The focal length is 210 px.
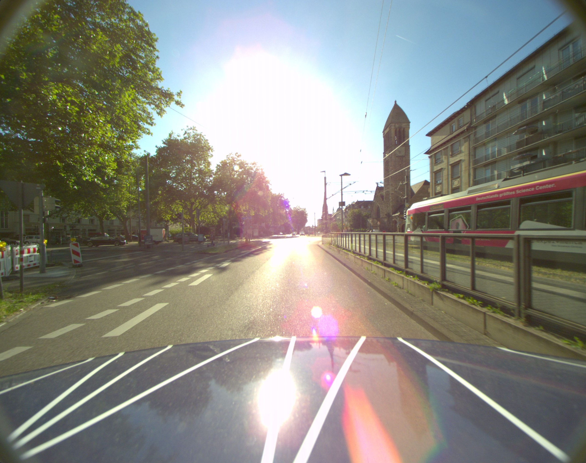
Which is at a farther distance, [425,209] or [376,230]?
[376,230]

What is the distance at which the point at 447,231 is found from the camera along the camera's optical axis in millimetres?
11406

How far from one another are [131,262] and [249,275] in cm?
898

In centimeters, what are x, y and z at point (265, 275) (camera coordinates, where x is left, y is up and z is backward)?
(111, -157, -787)

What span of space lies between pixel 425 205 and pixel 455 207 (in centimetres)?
303

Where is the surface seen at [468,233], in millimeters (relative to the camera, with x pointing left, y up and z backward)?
(-8313, -8, -9813)

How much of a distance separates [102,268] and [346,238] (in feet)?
40.4

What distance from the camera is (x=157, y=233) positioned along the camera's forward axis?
3048 centimetres

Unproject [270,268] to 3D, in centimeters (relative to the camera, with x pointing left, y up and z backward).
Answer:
(102, -153, -902)

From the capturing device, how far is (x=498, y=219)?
10.6 metres

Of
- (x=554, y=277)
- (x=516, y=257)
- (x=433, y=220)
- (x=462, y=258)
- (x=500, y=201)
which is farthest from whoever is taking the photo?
(x=433, y=220)

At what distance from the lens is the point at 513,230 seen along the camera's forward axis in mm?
7933

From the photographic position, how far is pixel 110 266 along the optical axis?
1105 centimetres

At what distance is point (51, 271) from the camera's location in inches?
391

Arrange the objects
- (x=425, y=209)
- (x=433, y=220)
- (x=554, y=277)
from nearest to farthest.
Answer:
(x=554, y=277), (x=433, y=220), (x=425, y=209)

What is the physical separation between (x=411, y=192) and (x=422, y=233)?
73145 mm

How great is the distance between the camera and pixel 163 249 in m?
19.6

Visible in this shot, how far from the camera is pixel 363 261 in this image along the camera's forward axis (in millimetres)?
7639

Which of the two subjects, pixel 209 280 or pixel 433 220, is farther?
pixel 433 220

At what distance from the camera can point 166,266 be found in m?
10.5

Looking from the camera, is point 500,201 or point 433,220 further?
point 433,220

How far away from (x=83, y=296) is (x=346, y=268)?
8.34 m

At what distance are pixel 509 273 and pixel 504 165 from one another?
86.1 feet
